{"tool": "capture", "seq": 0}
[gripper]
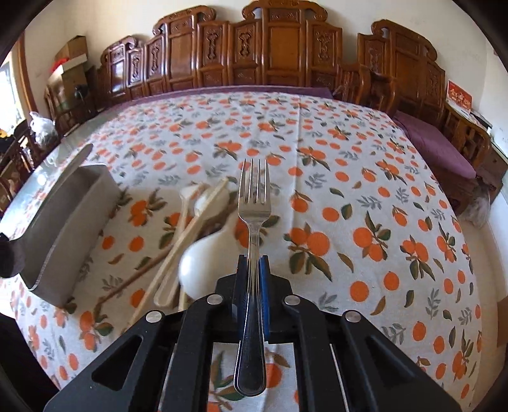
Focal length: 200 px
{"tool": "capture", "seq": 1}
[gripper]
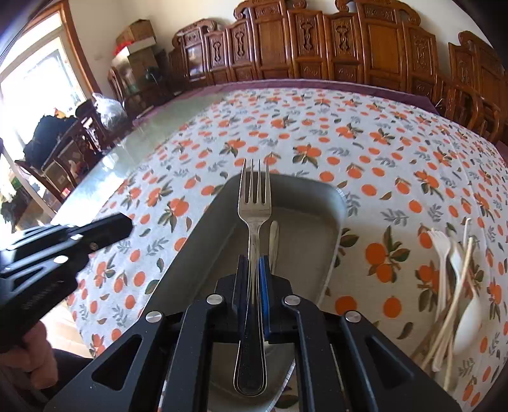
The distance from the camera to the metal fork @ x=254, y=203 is 16 centimetres.
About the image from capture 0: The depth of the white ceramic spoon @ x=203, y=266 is 15 centimetres.
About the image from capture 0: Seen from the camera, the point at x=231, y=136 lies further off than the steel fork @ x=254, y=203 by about 18 centimetres.
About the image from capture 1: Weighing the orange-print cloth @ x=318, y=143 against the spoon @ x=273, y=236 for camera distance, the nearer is the spoon.
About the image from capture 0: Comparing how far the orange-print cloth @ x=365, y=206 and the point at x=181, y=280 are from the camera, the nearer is the point at x=181, y=280.
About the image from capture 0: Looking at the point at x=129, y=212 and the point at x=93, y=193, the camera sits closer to the point at x=93, y=193.
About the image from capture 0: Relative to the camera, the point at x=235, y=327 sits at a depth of 7 centimetres.
